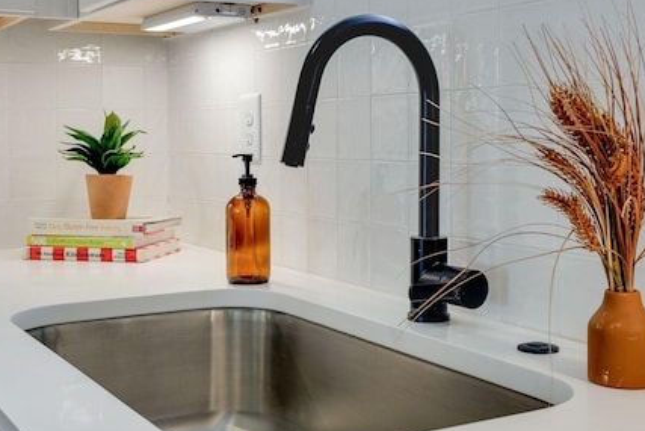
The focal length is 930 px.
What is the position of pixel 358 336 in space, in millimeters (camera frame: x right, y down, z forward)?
(52, 173, 1336)

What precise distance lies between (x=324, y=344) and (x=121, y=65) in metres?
1.08

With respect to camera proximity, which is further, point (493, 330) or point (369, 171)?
point (369, 171)

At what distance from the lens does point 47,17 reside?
6.06 ft

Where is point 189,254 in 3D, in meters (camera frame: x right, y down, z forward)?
(-0.29, 0.08, 2.00)

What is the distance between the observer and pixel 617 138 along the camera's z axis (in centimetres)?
90

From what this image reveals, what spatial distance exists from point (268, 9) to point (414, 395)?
857mm

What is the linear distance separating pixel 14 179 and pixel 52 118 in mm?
163

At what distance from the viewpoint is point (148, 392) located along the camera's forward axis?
1474mm

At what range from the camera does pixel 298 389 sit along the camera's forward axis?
1.45 meters

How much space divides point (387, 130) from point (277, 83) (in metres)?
0.38

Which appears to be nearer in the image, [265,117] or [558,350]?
[558,350]

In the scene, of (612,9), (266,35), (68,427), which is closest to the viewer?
(68,427)

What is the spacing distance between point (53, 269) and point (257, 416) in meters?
0.54

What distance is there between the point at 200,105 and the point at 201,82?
0.05m

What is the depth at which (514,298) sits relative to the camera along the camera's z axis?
1270mm

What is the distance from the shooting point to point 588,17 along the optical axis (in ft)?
3.75

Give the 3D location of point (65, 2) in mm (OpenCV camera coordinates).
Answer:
(-514, -426, 1855)

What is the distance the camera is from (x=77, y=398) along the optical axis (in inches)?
36.1

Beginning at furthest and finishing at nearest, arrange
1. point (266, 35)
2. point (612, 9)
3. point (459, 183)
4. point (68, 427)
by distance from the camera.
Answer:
1. point (266, 35)
2. point (459, 183)
3. point (612, 9)
4. point (68, 427)

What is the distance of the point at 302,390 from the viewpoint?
1.44 metres

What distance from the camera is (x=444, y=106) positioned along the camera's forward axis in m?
1.37

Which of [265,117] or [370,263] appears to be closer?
[370,263]
